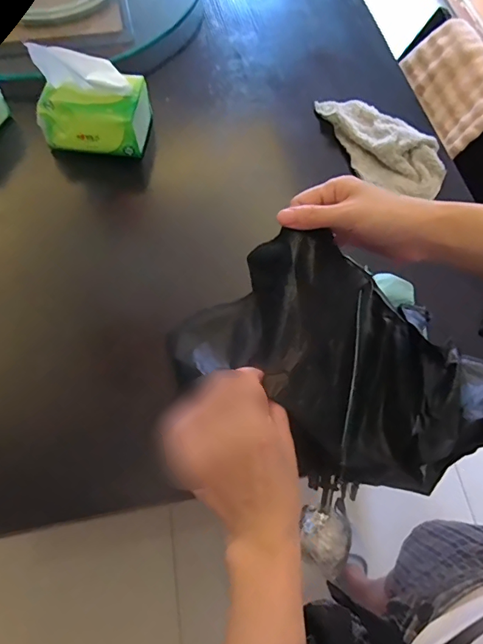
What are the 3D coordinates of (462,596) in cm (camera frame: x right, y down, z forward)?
(17.5, 21.7, 35.2)

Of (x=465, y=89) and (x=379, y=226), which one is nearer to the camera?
(x=379, y=226)

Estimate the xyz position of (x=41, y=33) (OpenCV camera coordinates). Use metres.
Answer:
(-0.355, -0.512, 0.789)

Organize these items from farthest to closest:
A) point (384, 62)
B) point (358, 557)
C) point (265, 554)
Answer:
point (358, 557) > point (384, 62) > point (265, 554)

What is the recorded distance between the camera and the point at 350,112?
69.6cm

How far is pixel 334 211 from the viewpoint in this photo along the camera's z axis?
336 millimetres

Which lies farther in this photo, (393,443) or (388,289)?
(388,289)

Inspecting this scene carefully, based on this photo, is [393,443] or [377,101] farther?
[377,101]

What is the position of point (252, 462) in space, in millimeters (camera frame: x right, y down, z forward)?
(7, 91, 288)

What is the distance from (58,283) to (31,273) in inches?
1.81

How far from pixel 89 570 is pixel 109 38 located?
1.627m

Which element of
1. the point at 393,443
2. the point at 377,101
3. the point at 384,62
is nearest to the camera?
the point at 393,443

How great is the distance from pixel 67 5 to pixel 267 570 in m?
0.972

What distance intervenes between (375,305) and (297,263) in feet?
0.475

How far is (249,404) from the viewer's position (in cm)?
29.4

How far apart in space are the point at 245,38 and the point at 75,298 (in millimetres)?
561

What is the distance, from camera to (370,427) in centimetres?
39.8

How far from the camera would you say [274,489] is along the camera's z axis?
29.0cm

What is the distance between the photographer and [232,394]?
296 mm

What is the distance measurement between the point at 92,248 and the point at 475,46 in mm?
760

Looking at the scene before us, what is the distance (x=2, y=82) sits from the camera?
0.677 metres

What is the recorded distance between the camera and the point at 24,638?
1.408 meters

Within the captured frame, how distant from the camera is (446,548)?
0.551 meters
